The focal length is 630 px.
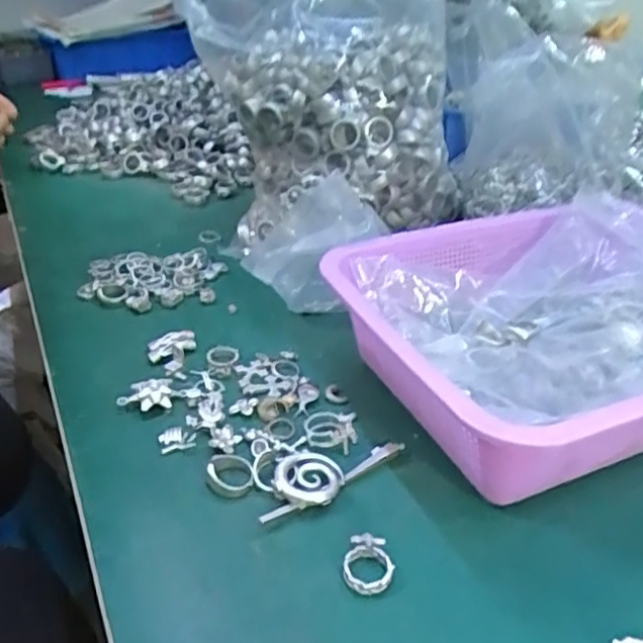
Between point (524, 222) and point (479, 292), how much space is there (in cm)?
7.5

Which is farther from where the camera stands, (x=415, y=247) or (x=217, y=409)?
(x=415, y=247)

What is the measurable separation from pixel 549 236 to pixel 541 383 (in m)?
0.158

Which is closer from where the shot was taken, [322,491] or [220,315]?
[322,491]

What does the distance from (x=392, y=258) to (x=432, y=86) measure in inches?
7.95

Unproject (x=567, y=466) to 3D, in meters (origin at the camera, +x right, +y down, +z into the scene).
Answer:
(0.126, 0.075, 0.326)

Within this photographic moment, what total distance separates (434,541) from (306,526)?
2.68 inches

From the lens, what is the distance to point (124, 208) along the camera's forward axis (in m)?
0.672

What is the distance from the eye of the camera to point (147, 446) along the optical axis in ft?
1.276

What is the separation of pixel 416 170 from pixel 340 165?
7.4cm

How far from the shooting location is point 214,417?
0.404 metres

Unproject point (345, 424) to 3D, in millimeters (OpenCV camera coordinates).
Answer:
(15, 63, 392)

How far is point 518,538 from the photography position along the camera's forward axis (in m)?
0.340

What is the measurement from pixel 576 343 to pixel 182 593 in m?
0.281

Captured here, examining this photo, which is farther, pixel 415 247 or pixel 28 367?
pixel 28 367

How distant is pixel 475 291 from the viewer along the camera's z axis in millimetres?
478

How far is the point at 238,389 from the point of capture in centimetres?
43.5

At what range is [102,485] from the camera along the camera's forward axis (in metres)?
0.365

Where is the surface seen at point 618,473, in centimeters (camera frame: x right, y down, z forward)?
(17.5, 9.0, 37.4)

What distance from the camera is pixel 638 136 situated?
2.829 feet

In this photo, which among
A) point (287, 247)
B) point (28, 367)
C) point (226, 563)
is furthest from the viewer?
point (28, 367)

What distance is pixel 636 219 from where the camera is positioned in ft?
1.434

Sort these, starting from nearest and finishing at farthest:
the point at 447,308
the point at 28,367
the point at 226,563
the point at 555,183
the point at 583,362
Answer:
the point at 226,563
the point at 583,362
the point at 447,308
the point at 555,183
the point at 28,367
